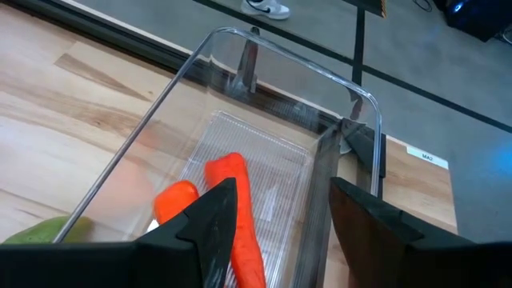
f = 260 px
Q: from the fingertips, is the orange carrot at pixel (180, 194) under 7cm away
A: No.
